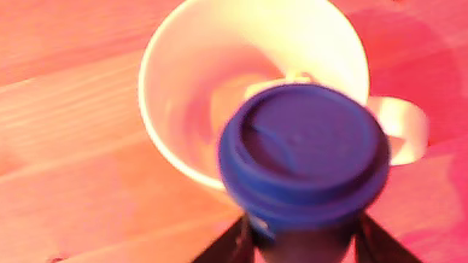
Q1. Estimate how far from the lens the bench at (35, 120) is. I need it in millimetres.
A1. ~267 millimetres.

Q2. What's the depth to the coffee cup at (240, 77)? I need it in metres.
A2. ~0.26 metres.

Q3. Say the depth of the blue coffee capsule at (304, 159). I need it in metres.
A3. ~0.09 metres.

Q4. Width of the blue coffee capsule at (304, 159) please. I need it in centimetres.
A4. ~3 centimetres.

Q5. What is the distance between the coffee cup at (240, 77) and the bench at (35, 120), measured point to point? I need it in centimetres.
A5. ~10 centimetres.

